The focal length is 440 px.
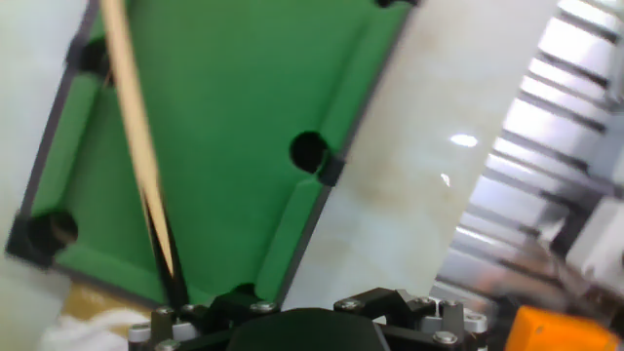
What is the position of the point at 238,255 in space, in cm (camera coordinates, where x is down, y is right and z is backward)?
(7.4, -6.7, -38.4)

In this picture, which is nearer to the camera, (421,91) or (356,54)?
(356,54)

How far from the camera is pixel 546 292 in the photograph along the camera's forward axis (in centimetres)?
45.3

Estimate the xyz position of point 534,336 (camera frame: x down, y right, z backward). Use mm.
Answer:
(147, 196, -395)

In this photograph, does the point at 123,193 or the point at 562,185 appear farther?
the point at 562,185

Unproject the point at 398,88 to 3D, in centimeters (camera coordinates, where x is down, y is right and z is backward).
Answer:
(-7.8, 7.8, -41.5)

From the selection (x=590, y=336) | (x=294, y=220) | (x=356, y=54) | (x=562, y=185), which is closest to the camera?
(x=356, y=54)

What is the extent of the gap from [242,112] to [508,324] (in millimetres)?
329

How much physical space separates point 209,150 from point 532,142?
303mm

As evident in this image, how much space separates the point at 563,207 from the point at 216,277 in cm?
33.9

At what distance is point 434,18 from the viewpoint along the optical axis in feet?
1.324

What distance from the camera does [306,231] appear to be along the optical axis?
36.3 cm

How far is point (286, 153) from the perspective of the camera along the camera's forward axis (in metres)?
0.370

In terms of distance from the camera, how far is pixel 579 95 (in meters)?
0.417

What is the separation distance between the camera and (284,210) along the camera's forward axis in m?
0.376

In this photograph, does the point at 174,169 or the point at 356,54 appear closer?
the point at 356,54

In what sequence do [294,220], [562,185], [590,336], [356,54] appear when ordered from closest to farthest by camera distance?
[356,54] < [294,220] < [590,336] < [562,185]

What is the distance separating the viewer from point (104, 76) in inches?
14.16

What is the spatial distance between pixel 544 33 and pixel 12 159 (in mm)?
516

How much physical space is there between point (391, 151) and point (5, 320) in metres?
0.431

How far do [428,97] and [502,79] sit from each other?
7.0 centimetres

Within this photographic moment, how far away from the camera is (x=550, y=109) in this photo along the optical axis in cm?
42.0

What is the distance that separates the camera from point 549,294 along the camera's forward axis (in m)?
0.453
